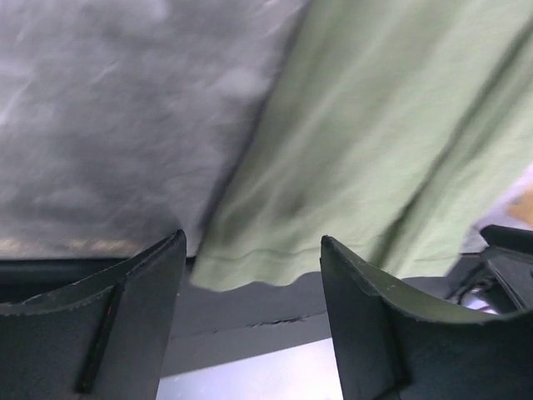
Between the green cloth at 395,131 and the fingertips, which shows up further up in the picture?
The green cloth at 395,131 is further up in the picture.
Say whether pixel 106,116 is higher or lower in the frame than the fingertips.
Pixel 106,116 is higher in the frame.
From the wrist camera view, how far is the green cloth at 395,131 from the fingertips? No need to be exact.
The green cloth at 395,131 is 0.09 m away.
